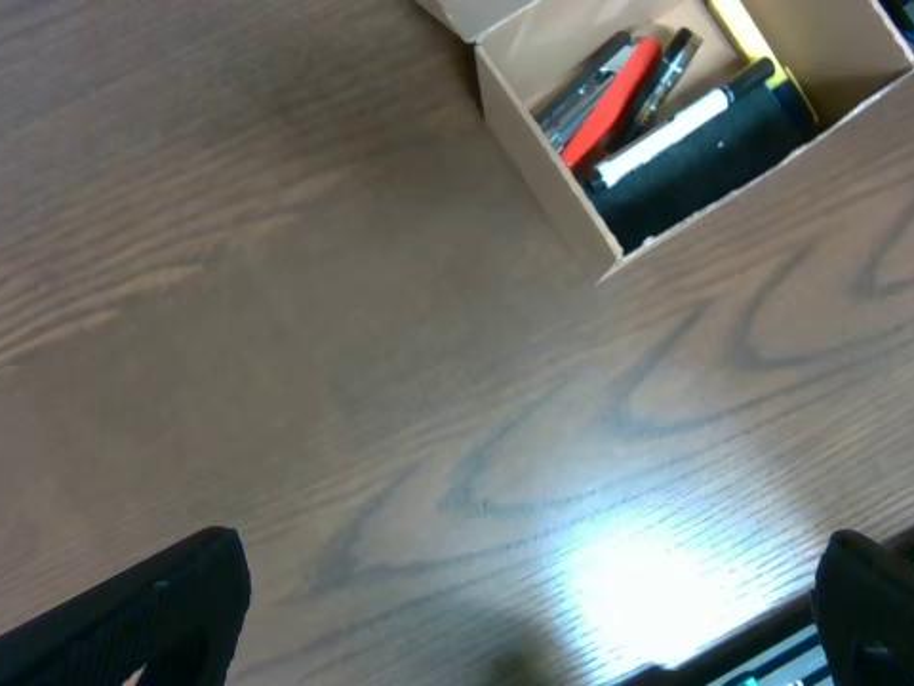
Operator here: in the gripper camera, should I jog up or down to aim at the box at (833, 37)?

Looks like up.

Horizontal alignment with the red marker requires moving which way, left or right?

From what I can see, right.

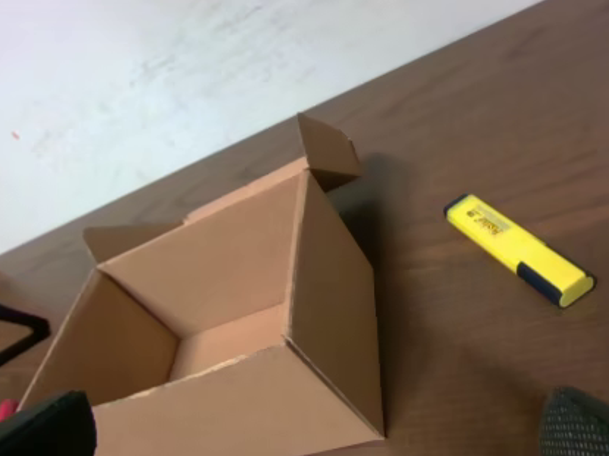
Horizontal alignment with the yellow marker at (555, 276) requires moving which way, left or right?

From what I can see, right.

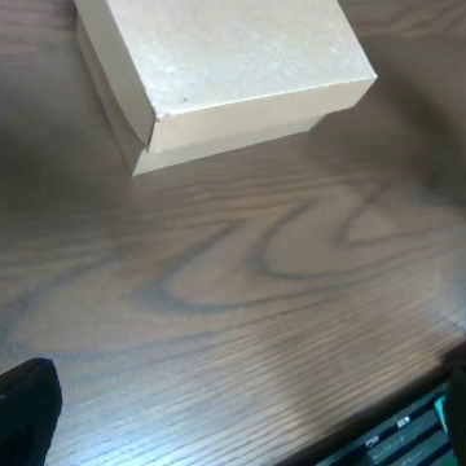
Horizontal alignment with the box at (221, 73) requires moving which way, left or right?

From what I can see, left.

